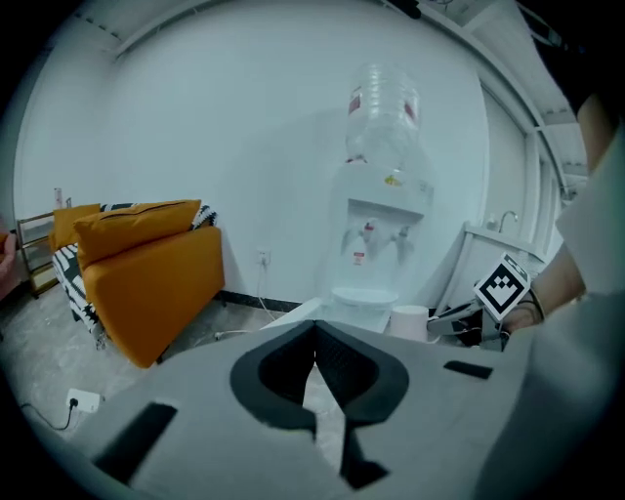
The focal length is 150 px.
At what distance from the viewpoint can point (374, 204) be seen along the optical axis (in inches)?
15.07

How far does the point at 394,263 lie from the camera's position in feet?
1.50

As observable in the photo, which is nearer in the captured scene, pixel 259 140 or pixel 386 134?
pixel 386 134

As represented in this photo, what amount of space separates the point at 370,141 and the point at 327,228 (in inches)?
18.05

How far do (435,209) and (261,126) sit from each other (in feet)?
3.59

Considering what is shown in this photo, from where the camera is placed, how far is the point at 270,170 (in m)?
0.69

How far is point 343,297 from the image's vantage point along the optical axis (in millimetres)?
446

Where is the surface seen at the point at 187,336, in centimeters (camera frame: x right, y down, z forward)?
(-67.9, 47.6, 59.4)

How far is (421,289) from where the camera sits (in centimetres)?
89.5

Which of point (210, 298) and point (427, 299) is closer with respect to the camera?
point (210, 298)

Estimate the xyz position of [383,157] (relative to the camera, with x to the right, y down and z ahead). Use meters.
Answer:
(0.231, -0.300, 0.409)

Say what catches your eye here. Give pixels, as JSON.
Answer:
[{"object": "water dispenser", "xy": [380, 230]}]

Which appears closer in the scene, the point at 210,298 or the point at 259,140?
the point at 259,140

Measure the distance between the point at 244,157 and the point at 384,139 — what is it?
662 millimetres

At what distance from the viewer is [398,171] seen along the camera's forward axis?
0.35 m

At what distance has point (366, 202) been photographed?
0.38 metres

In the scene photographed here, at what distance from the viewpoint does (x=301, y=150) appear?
0.66m

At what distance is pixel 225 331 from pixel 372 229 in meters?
0.91
